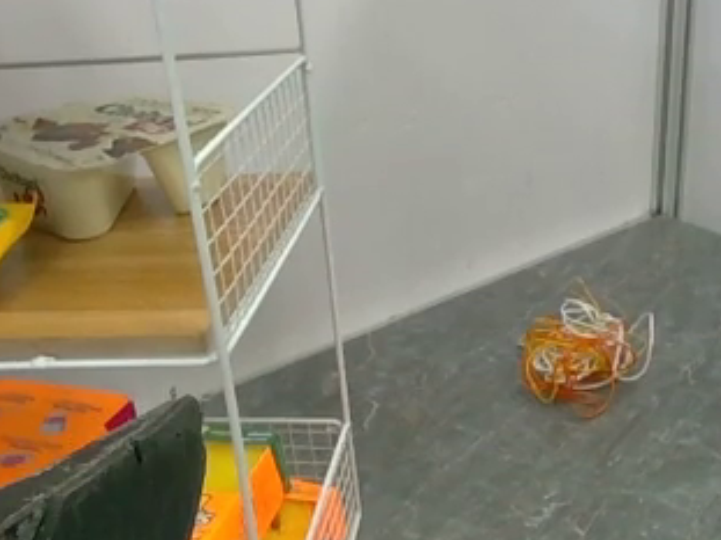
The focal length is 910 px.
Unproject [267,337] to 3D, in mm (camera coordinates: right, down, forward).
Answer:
(-82, 61, 838)

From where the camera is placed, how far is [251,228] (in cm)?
42.5

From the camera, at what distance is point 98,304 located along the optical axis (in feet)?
1.303

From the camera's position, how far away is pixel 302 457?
0.705 meters

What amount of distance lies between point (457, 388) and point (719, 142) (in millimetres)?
476

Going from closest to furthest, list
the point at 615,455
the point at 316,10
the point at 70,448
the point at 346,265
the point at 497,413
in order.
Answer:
the point at 70,448 → the point at 615,455 → the point at 497,413 → the point at 316,10 → the point at 346,265

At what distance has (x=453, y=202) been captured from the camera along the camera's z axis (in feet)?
3.009

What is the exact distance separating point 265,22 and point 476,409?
356 millimetres

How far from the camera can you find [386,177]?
0.864 meters

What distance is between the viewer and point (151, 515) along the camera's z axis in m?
0.128

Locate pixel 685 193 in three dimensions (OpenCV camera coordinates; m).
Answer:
(0.394, -0.094, 1.070)

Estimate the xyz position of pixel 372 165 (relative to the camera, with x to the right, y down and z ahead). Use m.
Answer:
(0.013, -0.096, 0.852)

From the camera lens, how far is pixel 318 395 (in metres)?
0.782

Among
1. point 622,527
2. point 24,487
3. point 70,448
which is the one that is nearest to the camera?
point 24,487

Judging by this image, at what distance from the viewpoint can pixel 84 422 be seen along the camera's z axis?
568mm

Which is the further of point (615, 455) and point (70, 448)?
point (615, 455)

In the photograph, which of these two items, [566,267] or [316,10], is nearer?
[316,10]

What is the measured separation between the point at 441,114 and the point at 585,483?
395 mm

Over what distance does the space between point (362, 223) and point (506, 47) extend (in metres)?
0.228

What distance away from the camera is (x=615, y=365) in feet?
2.365

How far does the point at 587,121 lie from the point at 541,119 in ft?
0.235

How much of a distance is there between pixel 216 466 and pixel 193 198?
0.245 metres

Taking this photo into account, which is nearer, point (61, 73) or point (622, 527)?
point (622, 527)
